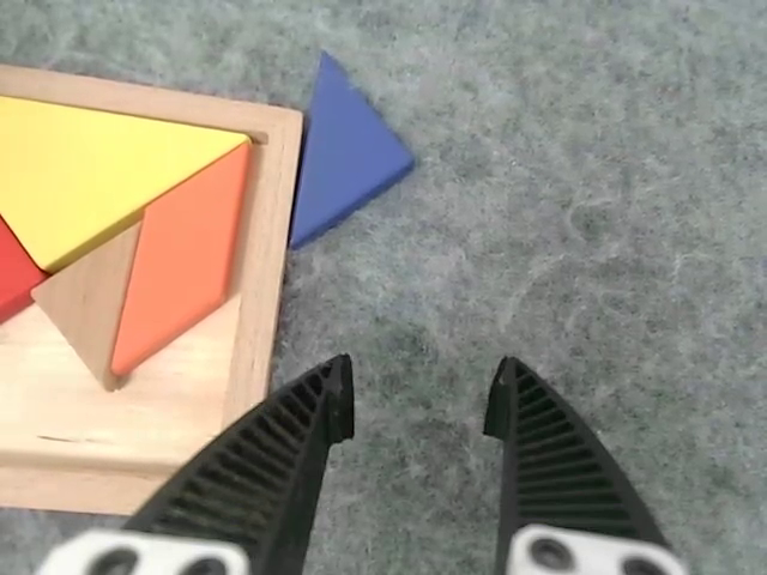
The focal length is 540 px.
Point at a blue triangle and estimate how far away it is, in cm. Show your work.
Position in the image: (342, 150)
Edge pixels: (303, 149), (413, 166)
Size in the image = sqrt((413 - 303)^2 + (166 - 149)^2) = 111 px
True size ≈ 3.5 cm
Depth = focal length * true size / size in the image = 540 * 3.5 / 111 = 17.0 cm
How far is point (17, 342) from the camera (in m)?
0.15
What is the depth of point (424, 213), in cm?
17.7
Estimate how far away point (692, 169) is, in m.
0.19
